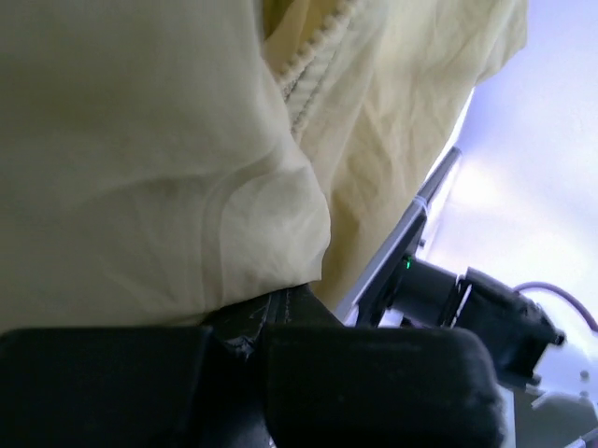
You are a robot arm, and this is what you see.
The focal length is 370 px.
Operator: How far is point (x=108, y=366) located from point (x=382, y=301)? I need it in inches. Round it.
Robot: 15
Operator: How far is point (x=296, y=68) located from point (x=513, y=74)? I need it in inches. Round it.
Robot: 20
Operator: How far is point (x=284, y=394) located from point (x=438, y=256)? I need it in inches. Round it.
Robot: 28
